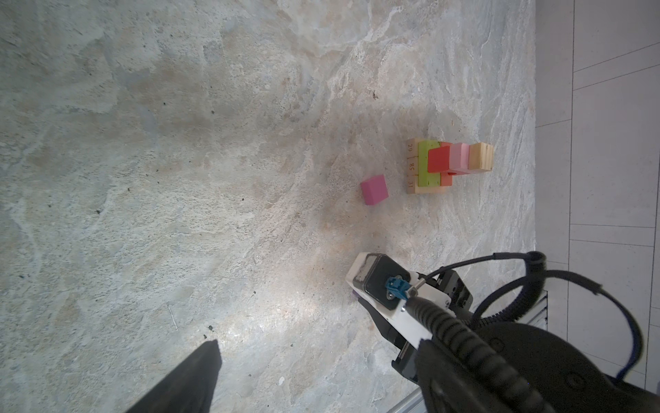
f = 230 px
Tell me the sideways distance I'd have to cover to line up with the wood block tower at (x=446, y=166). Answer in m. Right by 0.172 meters
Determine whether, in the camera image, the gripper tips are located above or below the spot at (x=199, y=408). Above
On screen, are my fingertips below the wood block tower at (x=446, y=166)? Yes
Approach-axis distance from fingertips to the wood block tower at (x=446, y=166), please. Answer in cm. 23.6 centimeters
